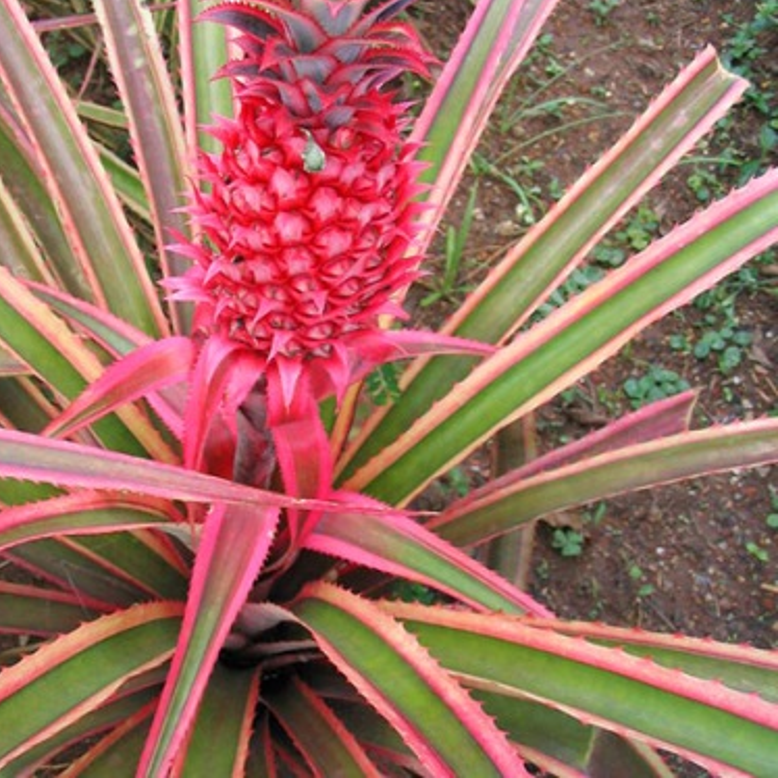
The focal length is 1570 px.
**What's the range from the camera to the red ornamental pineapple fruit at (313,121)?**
The camera is 648 millimetres from the red ornamental pineapple fruit at (313,121).

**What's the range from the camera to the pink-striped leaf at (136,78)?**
The camera is 838 millimetres from the pink-striped leaf at (136,78).

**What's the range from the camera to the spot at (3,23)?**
The camera is 806 millimetres from the spot at (3,23).

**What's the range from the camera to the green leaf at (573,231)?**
The camera is 811 millimetres from the green leaf at (573,231).

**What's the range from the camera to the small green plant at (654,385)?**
The camera is 1178 millimetres from the small green plant at (654,385).

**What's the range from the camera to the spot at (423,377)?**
The camera is 834 millimetres from the spot at (423,377).

